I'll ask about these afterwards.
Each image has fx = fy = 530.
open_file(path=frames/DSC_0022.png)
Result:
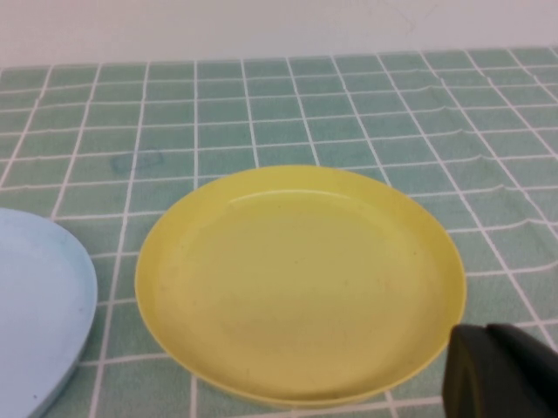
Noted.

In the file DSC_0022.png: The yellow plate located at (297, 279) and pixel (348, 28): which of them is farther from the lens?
Pixel (348, 28).
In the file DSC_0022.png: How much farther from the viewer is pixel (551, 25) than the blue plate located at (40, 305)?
Close to 237 mm.
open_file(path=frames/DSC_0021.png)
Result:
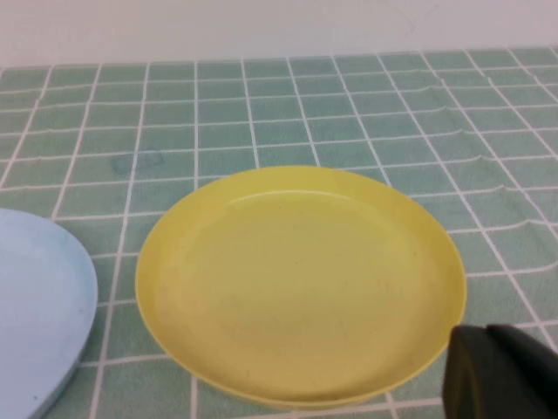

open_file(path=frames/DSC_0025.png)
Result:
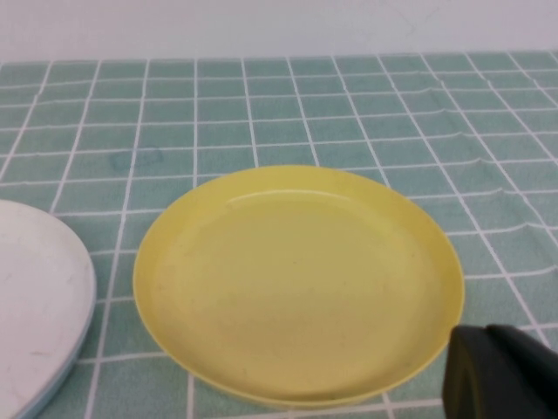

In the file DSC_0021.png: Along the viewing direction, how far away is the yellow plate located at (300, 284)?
318 mm from the camera.
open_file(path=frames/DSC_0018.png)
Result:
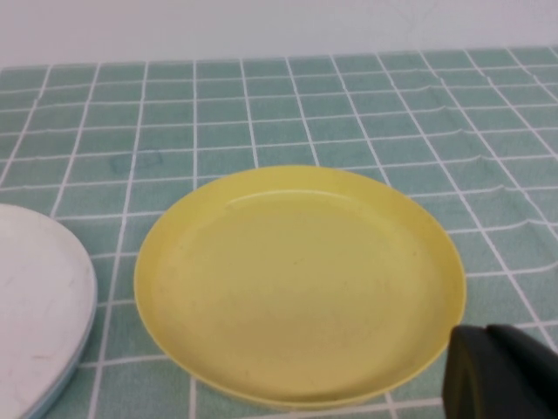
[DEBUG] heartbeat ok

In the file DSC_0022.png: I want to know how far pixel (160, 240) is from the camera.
Looks like 333 mm.
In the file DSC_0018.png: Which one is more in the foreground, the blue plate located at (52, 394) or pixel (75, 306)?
The blue plate located at (52, 394), I think.
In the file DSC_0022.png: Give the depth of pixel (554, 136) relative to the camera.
Approximately 445 mm.
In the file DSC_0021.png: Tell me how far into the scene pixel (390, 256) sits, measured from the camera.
About 337 mm from the camera.
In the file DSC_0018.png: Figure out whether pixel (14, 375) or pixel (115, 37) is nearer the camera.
Pixel (14, 375), it seems.
